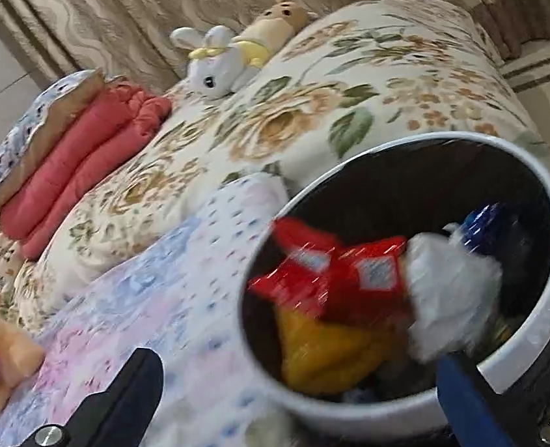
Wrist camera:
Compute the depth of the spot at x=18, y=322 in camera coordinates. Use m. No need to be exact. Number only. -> 1.00
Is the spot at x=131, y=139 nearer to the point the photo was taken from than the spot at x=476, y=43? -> no
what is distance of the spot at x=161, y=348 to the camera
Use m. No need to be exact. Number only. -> 0.34
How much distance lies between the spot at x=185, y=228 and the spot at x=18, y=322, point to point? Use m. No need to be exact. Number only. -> 0.87
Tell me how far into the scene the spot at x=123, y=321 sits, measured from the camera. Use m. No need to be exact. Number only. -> 0.43
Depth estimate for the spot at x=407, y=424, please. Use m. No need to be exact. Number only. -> 0.14
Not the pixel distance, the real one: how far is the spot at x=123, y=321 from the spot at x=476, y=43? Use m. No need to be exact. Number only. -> 0.85
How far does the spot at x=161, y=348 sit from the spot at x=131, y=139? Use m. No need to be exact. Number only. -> 0.77
